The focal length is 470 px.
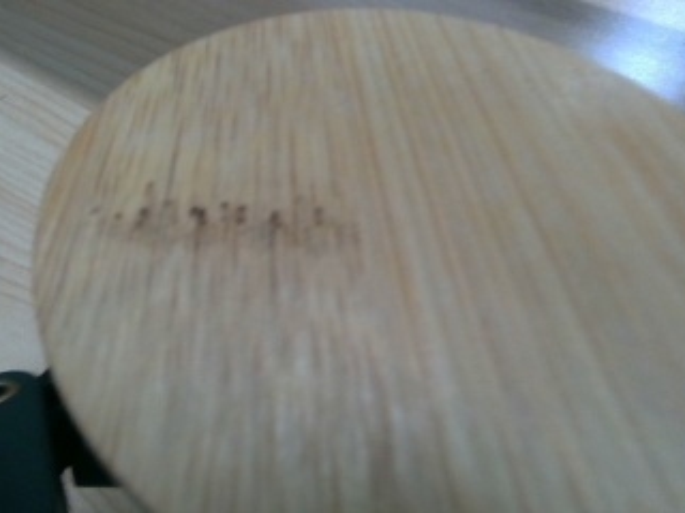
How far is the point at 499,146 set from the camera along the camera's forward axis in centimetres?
4.5

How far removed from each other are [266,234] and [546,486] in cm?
2.5

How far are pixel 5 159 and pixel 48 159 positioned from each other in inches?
0.56

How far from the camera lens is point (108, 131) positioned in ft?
0.137

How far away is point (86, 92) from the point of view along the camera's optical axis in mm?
178

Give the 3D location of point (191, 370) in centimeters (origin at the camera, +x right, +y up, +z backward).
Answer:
(-1.0, -0.8, -3.1)

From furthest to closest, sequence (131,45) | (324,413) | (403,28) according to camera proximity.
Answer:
1. (131,45)
2. (403,28)
3. (324,413)

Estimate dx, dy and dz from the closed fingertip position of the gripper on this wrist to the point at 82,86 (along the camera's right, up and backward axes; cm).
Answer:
(-10.7, 7.5, -6.8)

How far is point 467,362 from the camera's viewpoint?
3.2 cm

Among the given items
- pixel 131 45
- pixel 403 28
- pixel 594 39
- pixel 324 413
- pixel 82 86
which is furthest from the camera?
pixel 594 39

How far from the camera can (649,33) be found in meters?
0.249

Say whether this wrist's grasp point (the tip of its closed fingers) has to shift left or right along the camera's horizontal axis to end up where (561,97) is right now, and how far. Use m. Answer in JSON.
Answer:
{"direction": "right", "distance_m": 0.021}

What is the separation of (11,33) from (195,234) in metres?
0.236

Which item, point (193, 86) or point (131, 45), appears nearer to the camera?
point (193, 86)

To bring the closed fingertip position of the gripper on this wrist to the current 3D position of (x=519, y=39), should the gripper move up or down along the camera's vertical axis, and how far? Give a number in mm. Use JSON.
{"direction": "up", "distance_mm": 33}

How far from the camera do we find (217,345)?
3.2cm

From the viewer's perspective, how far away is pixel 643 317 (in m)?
0.035

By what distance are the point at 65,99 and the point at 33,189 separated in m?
0.049

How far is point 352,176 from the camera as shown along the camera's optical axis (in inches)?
1.61

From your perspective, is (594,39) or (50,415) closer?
(50,415)

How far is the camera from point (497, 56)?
55mm

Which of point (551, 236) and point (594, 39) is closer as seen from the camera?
point (551, 236)

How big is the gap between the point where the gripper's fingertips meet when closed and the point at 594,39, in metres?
0.212

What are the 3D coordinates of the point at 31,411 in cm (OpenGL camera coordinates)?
(-4.3, -2.2, -6.1)

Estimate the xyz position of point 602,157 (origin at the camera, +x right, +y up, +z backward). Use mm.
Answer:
(24, 9, -45)

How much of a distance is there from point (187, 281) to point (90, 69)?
0.650 ft

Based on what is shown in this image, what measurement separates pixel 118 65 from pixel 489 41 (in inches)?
7.26
